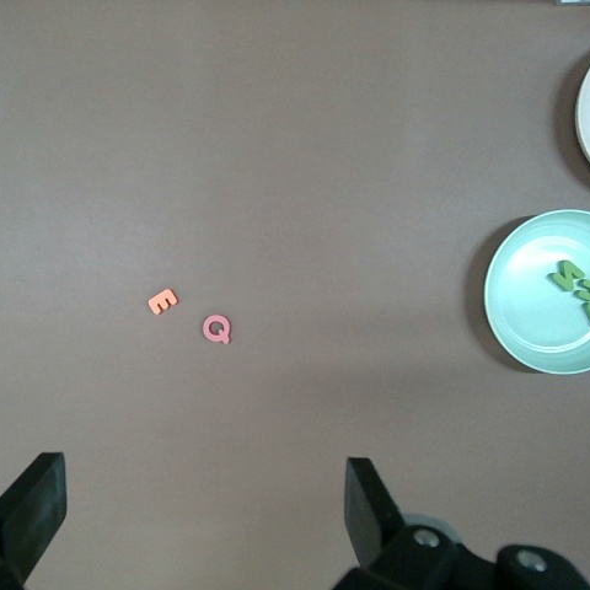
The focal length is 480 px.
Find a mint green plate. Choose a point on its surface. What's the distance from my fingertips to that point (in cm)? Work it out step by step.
Where the fingertips would meet: pixel (206, 480), depth ≈ 16.4 cm
Mint green plate: pixel (540, 322), depth ≈ 58.9 cm
Forward = object depth - fingertip depth = 58.9 - 16.4 = 42.5 cm
Right of the fingertips ≈ 38.9 cm
Down from the fingertips ≈ -3.4 cm
Total distance = √(forward² + right² + down²) = √(42.5² + 38.9² + (-3.4)²) = 57.7 cm
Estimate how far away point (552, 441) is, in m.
0.60
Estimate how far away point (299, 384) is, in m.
0.60
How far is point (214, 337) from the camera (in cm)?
58.6
